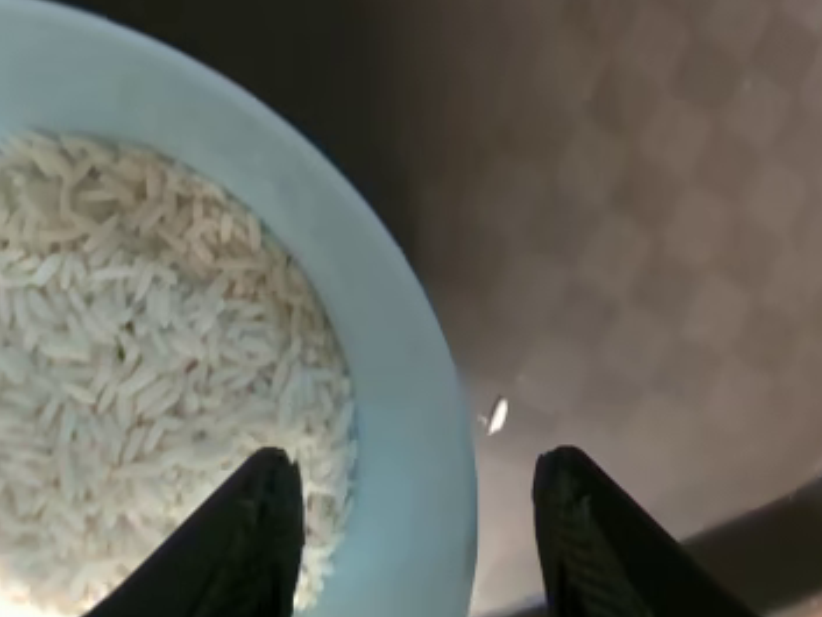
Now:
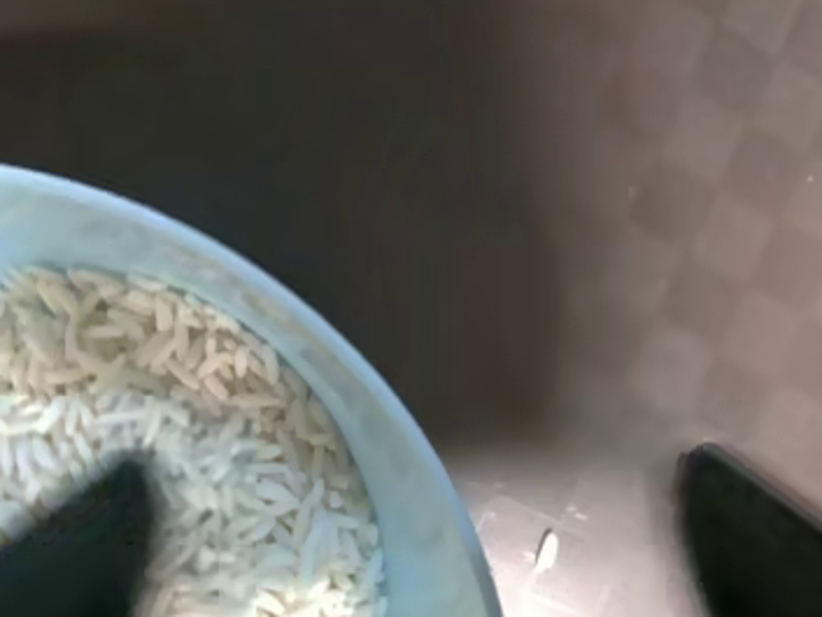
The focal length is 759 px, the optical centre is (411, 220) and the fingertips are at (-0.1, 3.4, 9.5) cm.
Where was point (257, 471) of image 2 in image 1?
[239, 328]
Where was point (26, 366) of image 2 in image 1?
[22, 225]
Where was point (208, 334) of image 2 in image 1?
[195, 201]
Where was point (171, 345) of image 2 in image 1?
[159, 211]
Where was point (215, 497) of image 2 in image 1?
[201, 348]
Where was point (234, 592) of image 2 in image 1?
[218, 433]
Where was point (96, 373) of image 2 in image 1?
[89, 233]
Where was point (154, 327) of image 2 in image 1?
[144, 193]
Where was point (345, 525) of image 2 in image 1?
[320, 377]
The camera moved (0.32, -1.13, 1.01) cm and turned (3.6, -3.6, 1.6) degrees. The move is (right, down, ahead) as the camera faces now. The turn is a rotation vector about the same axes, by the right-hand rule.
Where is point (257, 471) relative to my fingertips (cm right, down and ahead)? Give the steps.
In image 1: (239, 328)
Lens distortion: small
Corrected for the turn = (239, 328) rotated by (-3.6, 3.6, -1.6) degrees = (291, 380)
Disparity in y = 380 - 471 = -91 px
Pixels from centre = 380 - 220 = 160 px
Depth = (focal length × move down - pixels from centre × move ahead) / disparity = (759 × (-1.13) - 160 × 1.01) / (-91) = (-857.67 - 161.6) / (-91) = -1019.27 / (-91) = 11.2 cm
Right of the camera = (x - centre x) × depth / focal length = (257 - 411) × 11.2 / 759 = -2.3 cm
Down from the camera = (y - centre y) × depth / focal length = (471 - 220) × 11.2 / 759 = 3.7 cm
Offset = (right, down, depth) - fingertips = (-2.3, 3.7, 11.2) - (-0.1, 3.4, 9.5) = (-2.2, 0.3, 1.7) cm
Would the fingertips close on that exact spot? maybe
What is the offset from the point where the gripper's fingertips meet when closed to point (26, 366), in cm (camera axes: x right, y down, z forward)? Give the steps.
In image 1: (22, 225)
Lens distortion: small
Corrected for the turn = (22, 225) rotated by (-3.6, 3.6, -1.6) degrees = (80, 282)
Disparity in y = 282 - 366 = -84 px
Pixels from centre = 282 - 220 = 62 px
Depth = (focal length × move down - pixels from centre × move ahead) / disparity = (759 × (-1.13) - 62 × 1.01) / (-84) = (-857.67 - 62.62) / (-84) = -920.29 / (-84) = 11.0 cm
Right of the camera = (x - centre x) × depth / focal length = (26 - 411) × 11.0 / 759 = -5.6 cm
Down from the camera = (y - centre y) × depth / focal length = (366 - 220) × 11.0 / 759 = 2.1 cm
Offset = (right, down, depth) - fingertips = (-5.6, 2.1, 11.0) - (-0.1, 3.4, 9.5) = (-5.5, -1.3, 1.5) cm
Would the fingertips close on that exact spot? no
